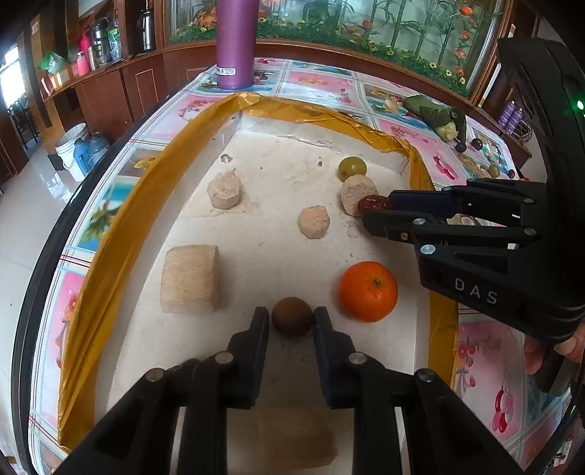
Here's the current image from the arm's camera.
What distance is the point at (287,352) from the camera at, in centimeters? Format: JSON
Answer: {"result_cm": 11.6}
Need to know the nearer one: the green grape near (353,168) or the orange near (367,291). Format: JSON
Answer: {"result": "orange"}
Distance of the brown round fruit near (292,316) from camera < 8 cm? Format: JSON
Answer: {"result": false}
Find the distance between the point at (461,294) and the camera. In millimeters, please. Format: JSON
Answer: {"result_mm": 72}
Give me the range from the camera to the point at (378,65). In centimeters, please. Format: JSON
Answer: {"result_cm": 87.5}
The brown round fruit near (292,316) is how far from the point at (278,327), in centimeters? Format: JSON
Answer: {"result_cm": 1.1}
